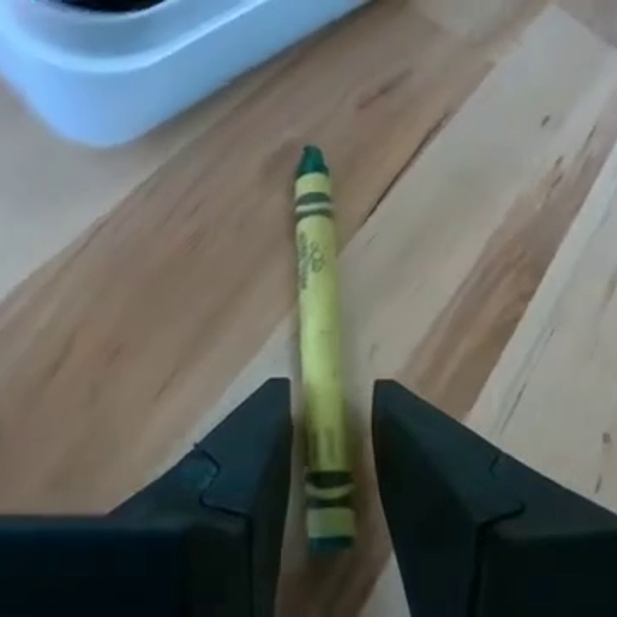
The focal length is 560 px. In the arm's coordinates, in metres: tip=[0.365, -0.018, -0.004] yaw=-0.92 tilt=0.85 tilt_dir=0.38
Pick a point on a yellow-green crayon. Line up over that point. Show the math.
Yellow-green crayon: at (319, 324)
Going straight down, the gripper lands at: (336, 410)
Gap right in the picture ≈ -0.005 m
Gap up in the picture ≈ 0.014 m
Picture right, in the arm's axes = (cos(yaw), sin(yaw)) = (cos(-0.92), sin(-0.92)) = (0.606, -0.796)
Picture up, in the arm's axes = (-sin(yaw), cos(yaw)) = (0.796, 0.606)
Move = gap right × picture right + gap up × picture up = -0.005 × (0.606, -0.796) + 0.014 × (0.796, 0.606) = (0.008, 0.012) m
Goal = tip + move = (0.365, -0.018) + (0.008, 0.012) = (0.373, -0.006) m
Distance to move = √(0.008² + 0.012²) = 0.014 m
Already lined up (within 0.02 m)? 0.014 < 0.02, so yes
